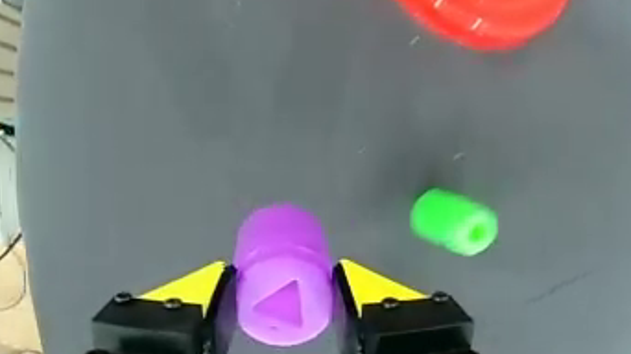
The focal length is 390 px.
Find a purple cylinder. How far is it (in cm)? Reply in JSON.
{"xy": [283, 275], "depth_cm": 9.4}
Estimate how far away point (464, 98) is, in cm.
22.9
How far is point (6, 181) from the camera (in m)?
0.62
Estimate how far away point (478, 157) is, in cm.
23.0
